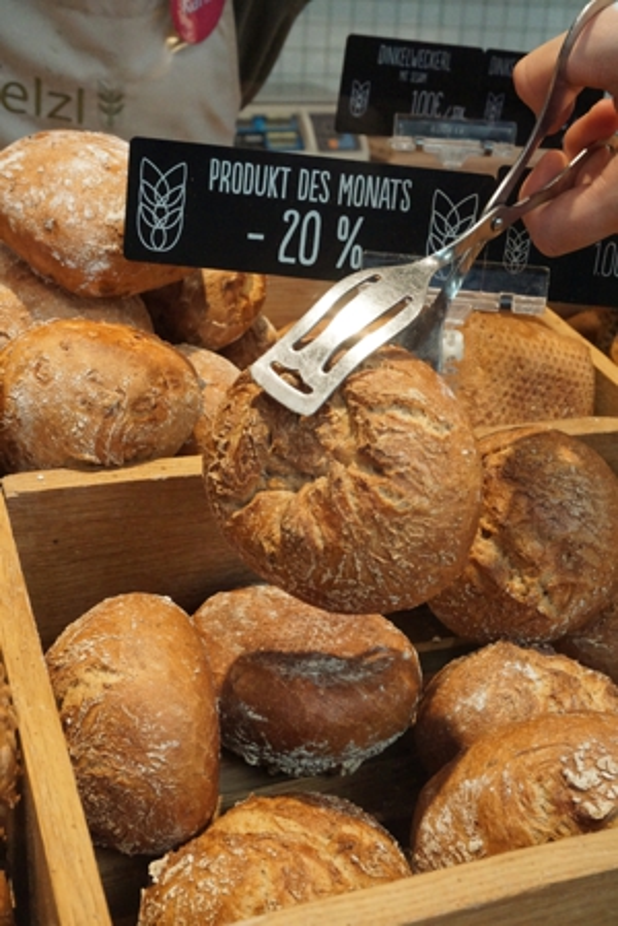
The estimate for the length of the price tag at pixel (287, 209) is 153 millimetres.
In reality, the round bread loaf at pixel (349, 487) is 94 millimetres wide.
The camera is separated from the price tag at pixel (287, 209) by 658 millimetres.
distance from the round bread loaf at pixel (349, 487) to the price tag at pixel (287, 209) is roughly 183 millimetres
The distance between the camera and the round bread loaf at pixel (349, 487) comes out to 519 millimetres.
